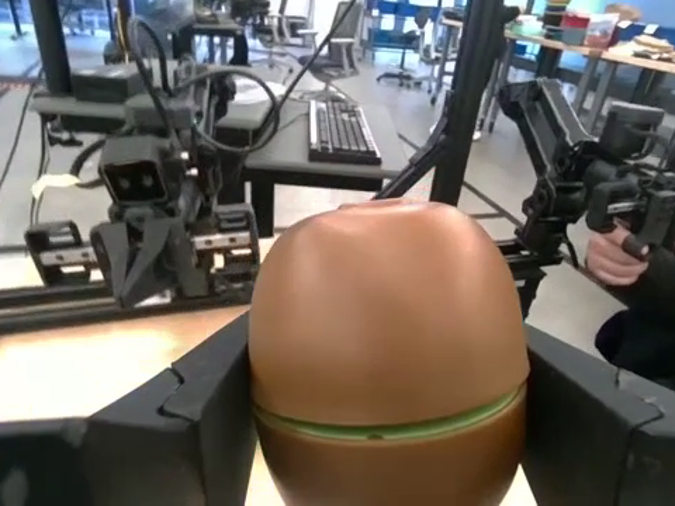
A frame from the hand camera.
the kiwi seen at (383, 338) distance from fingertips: 4.4cm.
